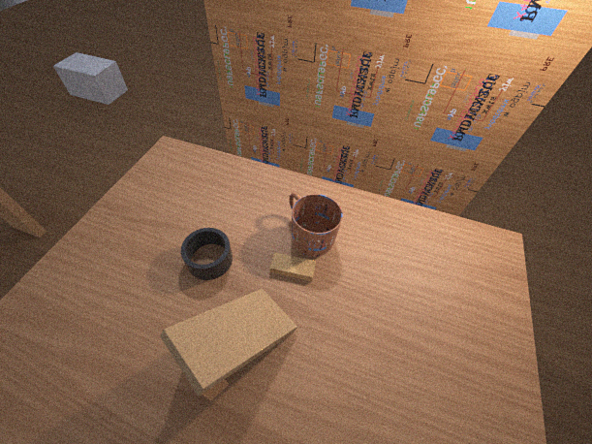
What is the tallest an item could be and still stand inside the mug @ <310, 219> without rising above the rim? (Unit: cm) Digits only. 8.6
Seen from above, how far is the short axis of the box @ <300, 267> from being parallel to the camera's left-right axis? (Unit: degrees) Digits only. 82
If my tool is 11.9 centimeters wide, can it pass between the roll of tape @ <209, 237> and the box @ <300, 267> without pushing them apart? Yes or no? No
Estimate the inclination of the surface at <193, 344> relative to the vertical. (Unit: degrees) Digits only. 55
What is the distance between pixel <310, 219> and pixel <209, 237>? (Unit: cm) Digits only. 22.3
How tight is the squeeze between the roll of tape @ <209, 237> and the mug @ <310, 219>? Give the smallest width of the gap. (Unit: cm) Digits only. 12.7
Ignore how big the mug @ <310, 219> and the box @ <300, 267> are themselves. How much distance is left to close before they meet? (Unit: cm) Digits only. 1.7
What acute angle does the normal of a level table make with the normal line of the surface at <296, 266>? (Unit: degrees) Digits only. 0
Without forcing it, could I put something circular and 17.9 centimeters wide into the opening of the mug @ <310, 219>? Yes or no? No
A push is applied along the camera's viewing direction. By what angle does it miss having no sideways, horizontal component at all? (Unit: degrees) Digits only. 37
